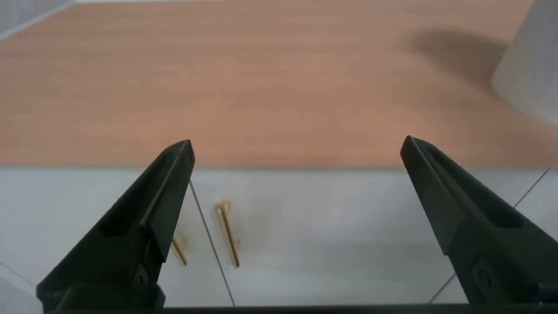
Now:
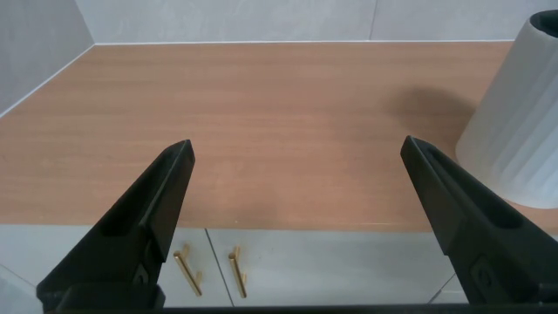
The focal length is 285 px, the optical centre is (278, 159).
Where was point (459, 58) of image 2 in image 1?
[482, 7]
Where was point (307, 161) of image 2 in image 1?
[313, 94]
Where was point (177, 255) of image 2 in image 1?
hidden
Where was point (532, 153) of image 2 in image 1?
out of view
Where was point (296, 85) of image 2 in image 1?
[299, 30]
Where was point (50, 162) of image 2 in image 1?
[1, 99]
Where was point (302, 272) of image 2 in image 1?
[308, 234]
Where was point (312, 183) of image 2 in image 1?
[320, 114]
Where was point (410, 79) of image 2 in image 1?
[429, 24]
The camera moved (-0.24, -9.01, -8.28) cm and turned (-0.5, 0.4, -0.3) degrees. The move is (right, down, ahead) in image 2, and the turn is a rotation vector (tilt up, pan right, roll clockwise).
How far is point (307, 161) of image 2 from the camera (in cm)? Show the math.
In image 1: (313, 94)
Lens distortion: small
Corrected for the turn = (313, 94) rotated by (0.5, -0.4, 0.3) degrees = (311, 92)
Disparity in y = 92 - 161 = -69 px
Pixels from centre = 92 - 159 = -67 px
Depth = (focal length * move down - pixels from centre * move ahead) / disparity = (285 * (-9.01) - (-67) * (-8.28)) / (-69) = (-2567.85 - 554.76) / (-69) = -3122.61 / (-69) = 45.3 cm
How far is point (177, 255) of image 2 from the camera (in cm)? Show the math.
In image 1: hidden, so can't triangulate
Estimated depth ~ 41.3 cm
